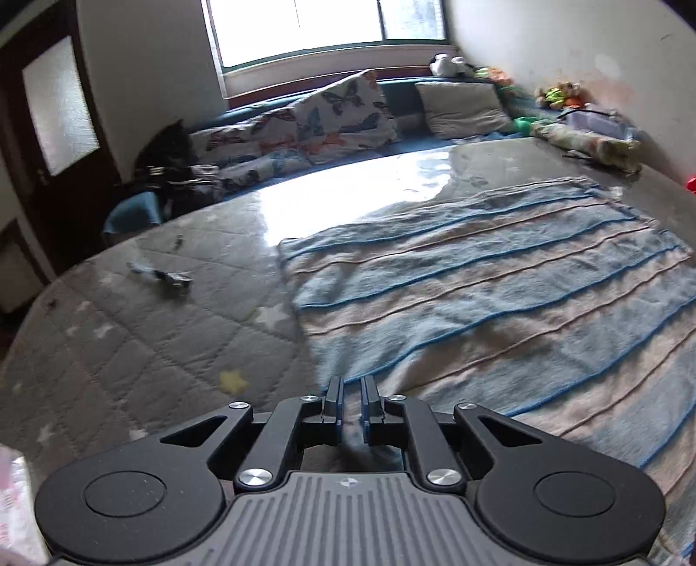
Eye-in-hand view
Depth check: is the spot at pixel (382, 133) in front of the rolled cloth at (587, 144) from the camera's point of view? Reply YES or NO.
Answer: NO
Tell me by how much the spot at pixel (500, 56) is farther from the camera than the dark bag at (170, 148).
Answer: about 412 millimetres
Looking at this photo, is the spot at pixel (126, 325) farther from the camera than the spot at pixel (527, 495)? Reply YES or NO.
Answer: YES
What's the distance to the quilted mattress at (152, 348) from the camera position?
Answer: about 223 millimetres
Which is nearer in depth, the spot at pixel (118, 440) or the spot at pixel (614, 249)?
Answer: the spot at pixel (118, 440)
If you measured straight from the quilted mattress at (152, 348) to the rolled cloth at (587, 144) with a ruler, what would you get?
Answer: about 686 millimetres
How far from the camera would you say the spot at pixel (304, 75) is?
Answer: about 2000 millimetres
